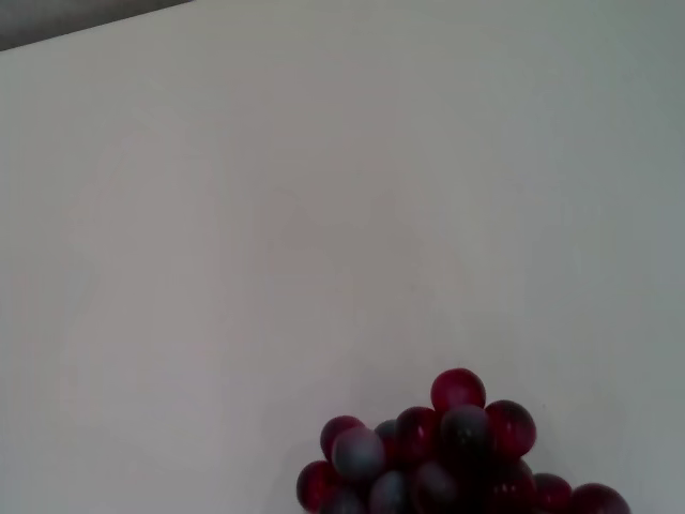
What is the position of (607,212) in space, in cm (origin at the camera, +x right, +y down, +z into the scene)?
(14.9, -2.6, 36.1)

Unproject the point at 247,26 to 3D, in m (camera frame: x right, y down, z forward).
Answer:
(-0.061, -0.162, 0.455)

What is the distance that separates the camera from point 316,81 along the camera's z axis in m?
0.42

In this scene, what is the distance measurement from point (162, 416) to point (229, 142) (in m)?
0.17

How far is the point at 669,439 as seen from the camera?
30.4cm

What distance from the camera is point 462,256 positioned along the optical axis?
14.04 inches

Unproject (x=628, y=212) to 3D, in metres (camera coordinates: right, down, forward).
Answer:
(0.160, -0.026, 0.360)

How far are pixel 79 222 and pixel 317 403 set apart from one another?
7.40 inches

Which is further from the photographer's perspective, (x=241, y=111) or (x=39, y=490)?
(x=241, y=111)

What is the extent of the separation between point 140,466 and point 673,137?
34.1 centimetres

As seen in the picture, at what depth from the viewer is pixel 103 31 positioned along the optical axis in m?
0.47

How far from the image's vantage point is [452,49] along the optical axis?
423 millimetres

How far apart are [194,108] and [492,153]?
193mm

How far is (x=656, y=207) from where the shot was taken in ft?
1.18

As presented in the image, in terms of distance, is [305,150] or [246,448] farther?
[305,150]

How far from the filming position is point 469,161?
1.260 feet

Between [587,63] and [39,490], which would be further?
[587,63]

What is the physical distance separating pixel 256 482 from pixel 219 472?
0.75 inches

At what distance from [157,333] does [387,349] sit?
126mm

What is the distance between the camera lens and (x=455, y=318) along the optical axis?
0.34 m

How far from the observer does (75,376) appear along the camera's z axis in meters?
0.35
